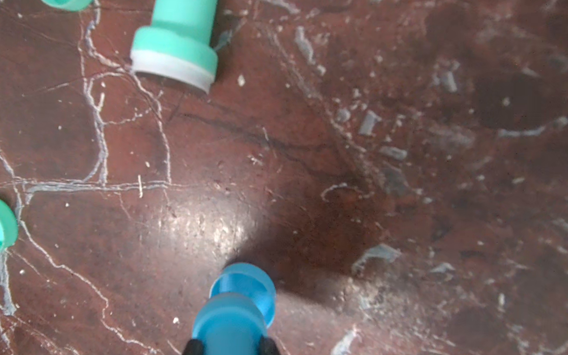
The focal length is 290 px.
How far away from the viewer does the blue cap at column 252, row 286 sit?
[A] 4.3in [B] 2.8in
A
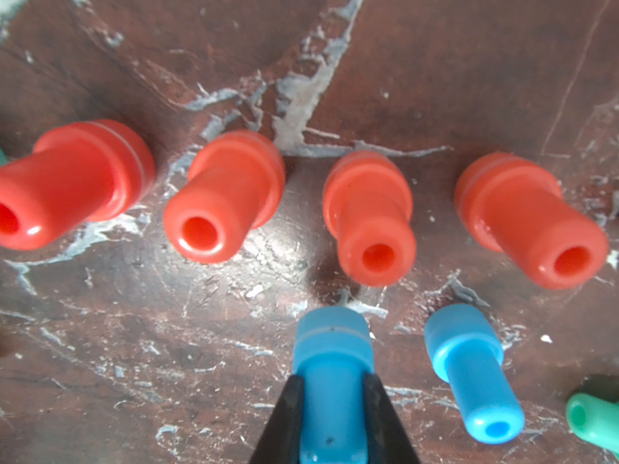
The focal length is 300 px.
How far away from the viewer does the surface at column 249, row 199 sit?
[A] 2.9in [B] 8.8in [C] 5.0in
A
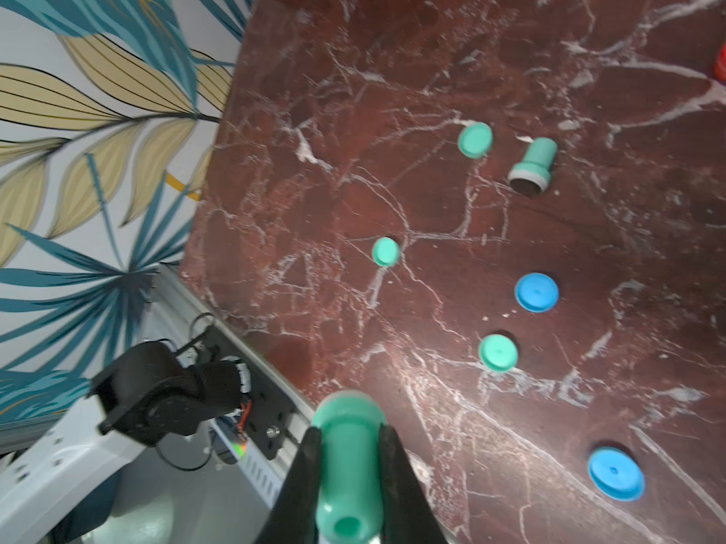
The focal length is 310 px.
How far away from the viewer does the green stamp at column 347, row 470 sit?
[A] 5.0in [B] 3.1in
B
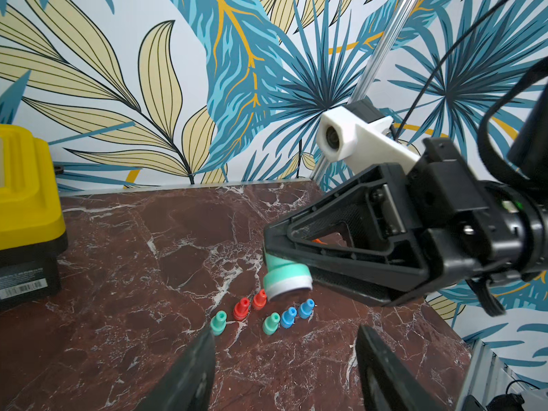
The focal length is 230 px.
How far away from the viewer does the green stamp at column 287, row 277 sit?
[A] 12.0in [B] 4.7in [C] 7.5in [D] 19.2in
B
